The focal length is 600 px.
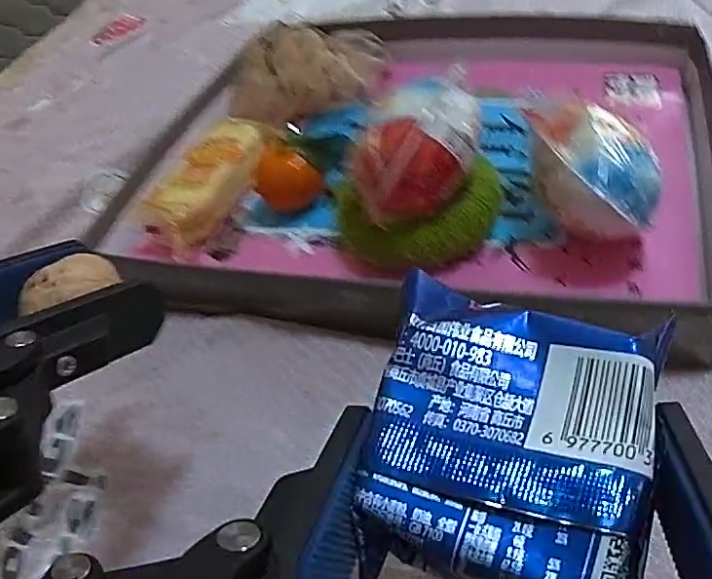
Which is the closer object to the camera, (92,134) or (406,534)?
(406,534)

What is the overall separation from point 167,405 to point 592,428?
0.189m

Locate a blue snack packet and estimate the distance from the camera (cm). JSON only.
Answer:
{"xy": [522, 441], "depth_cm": 9.6}

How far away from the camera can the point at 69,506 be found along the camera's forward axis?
21.7 centimetres

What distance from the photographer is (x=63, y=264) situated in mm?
154

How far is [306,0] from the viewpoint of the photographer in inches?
19.67

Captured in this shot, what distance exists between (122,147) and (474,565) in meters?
0.386

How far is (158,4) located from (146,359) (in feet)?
1.689

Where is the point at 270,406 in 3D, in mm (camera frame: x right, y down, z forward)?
(-34, 44, 223)

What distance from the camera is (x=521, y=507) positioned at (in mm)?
90

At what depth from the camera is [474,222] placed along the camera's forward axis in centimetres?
24.2

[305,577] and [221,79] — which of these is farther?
[221,79]

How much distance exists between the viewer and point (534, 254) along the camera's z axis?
24.0 cm

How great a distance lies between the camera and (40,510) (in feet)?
0.715

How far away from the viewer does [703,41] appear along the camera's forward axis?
273 mm

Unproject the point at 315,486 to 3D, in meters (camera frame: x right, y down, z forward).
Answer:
(-0.008, 0.032, 0.095)

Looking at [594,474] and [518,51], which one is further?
[518,51]

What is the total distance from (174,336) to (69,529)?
0.099 meters
